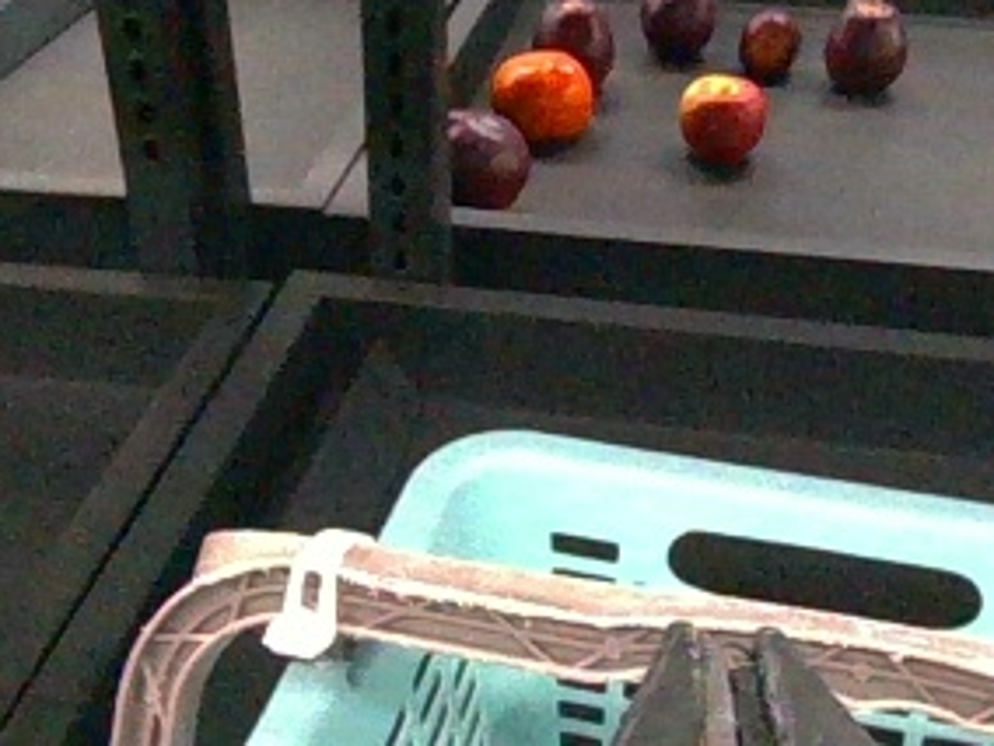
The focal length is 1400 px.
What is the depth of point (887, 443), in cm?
82.1
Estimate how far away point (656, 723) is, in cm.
8.3
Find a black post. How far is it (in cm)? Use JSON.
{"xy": [411, 64], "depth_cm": 79.1}
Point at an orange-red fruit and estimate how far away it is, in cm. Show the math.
Pixel: (544, 89)
Opposite edges: (491, 99), (593, 99)
Size in pixels = 593 − 491 = 102 px
Real size ≈ 8.9 cm
Distance = focal length × real size / size in pixels = 1400 × 8.9 / 102 = 122.2 cm
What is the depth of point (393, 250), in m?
0.86
